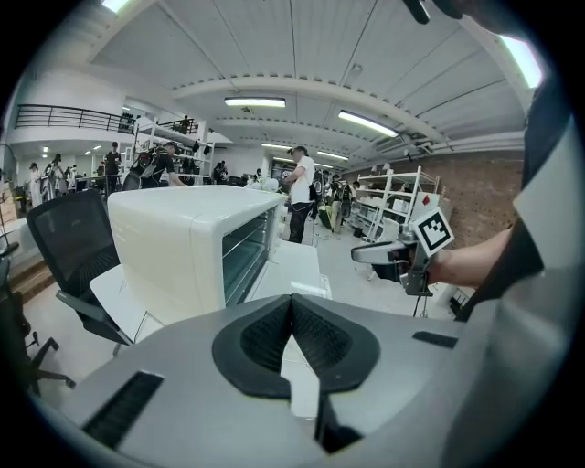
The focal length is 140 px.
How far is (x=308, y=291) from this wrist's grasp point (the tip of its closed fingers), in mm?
345

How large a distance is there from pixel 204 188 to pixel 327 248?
2.594 meters

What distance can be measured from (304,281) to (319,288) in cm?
5.5

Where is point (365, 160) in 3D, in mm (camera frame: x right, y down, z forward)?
(2621, -2447, 4220)

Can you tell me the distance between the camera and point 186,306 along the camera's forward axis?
6.15 inches

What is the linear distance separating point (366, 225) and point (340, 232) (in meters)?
0.783

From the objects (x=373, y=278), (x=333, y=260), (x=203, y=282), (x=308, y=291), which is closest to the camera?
(x=203, y=282)

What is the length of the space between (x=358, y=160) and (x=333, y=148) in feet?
3.272

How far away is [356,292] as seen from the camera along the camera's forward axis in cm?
150.7

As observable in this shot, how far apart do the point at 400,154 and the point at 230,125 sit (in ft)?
16.455

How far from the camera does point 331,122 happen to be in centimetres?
292.1

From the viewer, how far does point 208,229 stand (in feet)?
0.370

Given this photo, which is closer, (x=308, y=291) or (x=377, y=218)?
(x=308, y=291)

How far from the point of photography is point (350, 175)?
4.664m

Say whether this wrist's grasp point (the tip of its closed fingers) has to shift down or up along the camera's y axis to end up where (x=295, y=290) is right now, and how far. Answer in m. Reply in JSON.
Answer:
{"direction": "down", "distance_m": 0.139}

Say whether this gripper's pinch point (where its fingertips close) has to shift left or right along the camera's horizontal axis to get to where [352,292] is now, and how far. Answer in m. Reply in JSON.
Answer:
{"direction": "right", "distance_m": 0.744}

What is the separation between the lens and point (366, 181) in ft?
13.962

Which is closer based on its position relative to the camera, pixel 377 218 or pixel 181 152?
pixel 181 152

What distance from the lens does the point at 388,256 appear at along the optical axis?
222 mm

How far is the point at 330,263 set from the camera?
2.119 m

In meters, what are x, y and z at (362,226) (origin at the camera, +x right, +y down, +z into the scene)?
(2.162, -0.103, 3.886)

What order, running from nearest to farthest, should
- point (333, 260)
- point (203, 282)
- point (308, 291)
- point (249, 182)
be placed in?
point (203, 282) < point (308, 291) < point (249, 182) < point (333, 260)

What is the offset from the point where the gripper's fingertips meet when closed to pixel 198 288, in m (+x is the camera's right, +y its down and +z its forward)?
(-0.115, 0.015, 0.026)

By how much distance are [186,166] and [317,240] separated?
3.339 meters

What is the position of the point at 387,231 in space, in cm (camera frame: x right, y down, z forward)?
(160.7, 3.5, 202.9)

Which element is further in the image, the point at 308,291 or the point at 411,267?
the point at 308,291

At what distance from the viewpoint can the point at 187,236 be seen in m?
0.115
